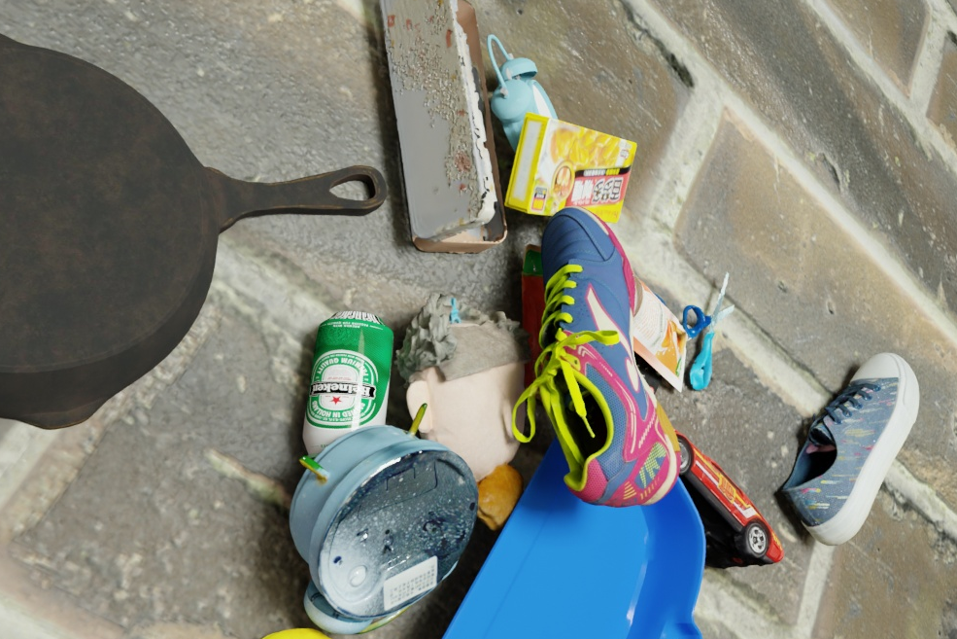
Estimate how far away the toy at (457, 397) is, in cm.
65.4
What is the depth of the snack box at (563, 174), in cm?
74.6
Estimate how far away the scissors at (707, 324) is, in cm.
85.2
